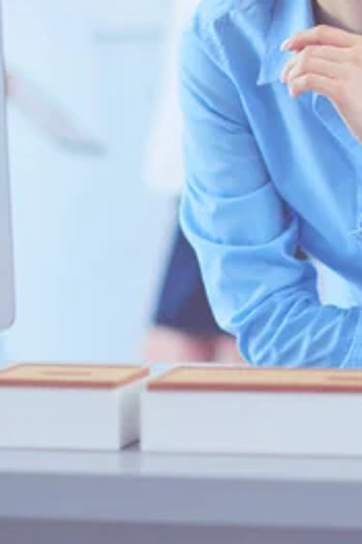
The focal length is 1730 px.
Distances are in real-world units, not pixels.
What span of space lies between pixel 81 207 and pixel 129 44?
0.36 metres

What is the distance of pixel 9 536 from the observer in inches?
48.6

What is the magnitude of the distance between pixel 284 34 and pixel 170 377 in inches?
29.8

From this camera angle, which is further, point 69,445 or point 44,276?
point 44,276

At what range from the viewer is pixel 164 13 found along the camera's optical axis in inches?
142

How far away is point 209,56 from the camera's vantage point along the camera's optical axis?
1921 mm

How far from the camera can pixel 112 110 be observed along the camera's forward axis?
12.1 ft

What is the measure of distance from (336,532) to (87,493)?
175 millimetres

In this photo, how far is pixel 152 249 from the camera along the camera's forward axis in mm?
3685

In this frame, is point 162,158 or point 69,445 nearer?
point 69,445

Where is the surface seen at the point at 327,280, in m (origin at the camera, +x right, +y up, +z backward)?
(0.20, -0.01, -2.40)

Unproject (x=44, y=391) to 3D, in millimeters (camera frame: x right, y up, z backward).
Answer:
(-95, -84, -1217)

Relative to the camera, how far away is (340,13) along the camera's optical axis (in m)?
1.93

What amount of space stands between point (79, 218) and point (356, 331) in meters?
1.97

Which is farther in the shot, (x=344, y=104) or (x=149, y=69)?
(x=149, y=69)

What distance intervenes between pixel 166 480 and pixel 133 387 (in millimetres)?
146

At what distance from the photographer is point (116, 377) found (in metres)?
1.24

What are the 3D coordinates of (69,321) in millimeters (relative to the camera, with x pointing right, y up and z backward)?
(-241, -107, -3764)

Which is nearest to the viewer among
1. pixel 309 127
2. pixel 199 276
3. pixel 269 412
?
pixel 269 412

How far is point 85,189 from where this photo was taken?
147 inches

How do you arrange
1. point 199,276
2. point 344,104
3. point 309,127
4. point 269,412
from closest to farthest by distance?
point 269,412, point 344,104, point 309,127, point 199,276

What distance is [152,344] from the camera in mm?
3595

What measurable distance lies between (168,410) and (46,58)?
259 centimetres
